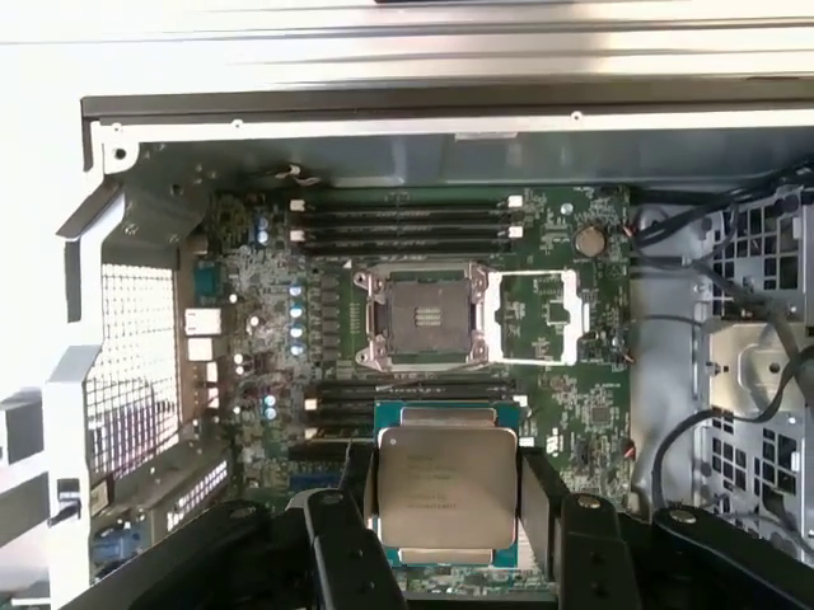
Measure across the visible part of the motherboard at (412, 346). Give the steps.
True size ≈ 28.3 cm
Opposite edges: (230, 348), (628, 344)
Size in pixels = √((628 - 230)² + (348 - 344)²) = 398 px
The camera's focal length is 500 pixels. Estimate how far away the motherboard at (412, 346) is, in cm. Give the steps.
Depth = focal length · true size / size in pixels = 500 · 28.3 / 398 = 35.6 cm
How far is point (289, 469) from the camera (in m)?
0.363
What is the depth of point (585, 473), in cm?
36.3
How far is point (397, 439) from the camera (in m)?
0.157
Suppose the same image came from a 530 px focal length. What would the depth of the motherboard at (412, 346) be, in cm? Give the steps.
Depth = focal length · true size / size in pixels = 530 · 28.3 / 398 = 37.7 cm
